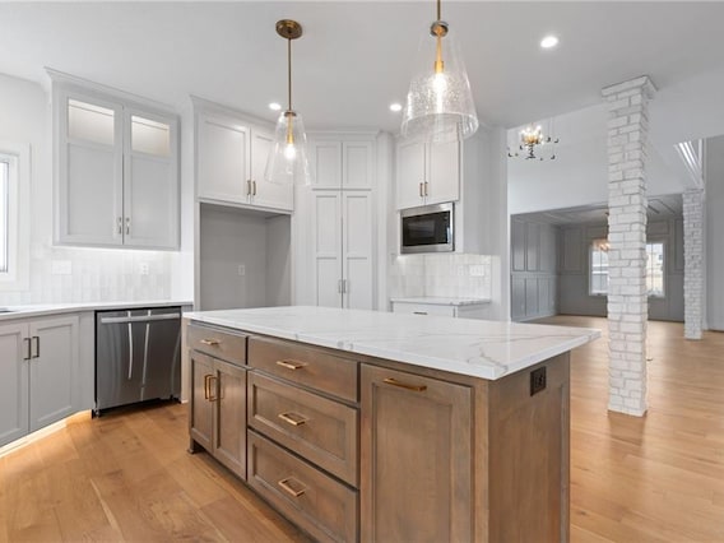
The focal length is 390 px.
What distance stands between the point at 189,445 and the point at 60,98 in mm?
2840

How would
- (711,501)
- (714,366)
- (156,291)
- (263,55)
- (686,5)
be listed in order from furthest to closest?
(714,366)
(156,291)
(263,55)
(686,5)
(711,501)

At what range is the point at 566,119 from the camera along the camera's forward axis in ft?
17.8

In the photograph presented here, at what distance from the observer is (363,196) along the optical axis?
14.2 feet

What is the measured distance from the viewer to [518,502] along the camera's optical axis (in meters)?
1.19

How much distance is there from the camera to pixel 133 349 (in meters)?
3.31

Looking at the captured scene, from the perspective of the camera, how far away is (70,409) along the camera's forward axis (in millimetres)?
3021

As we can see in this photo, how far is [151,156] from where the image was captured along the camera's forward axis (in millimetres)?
3654

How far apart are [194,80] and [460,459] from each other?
11.1 ft

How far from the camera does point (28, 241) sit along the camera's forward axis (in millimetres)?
3272

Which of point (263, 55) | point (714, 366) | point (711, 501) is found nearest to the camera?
point (711, 501)

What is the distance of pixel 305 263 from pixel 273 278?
505mm

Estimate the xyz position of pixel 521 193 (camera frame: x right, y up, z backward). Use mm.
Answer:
(3520, 1722, -8498)

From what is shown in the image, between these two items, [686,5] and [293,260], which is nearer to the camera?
[686,5]

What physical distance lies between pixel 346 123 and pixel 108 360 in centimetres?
304

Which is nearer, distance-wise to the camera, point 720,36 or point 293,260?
point 720,36

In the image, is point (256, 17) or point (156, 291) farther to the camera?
point (156, 291)

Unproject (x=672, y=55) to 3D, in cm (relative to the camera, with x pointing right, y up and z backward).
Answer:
(222, 154, -272)

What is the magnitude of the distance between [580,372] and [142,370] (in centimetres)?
444

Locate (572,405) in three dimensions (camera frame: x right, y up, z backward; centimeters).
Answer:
(180, -115, -328)

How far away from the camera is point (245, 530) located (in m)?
1.76

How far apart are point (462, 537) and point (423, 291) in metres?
3.74

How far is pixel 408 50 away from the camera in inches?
108
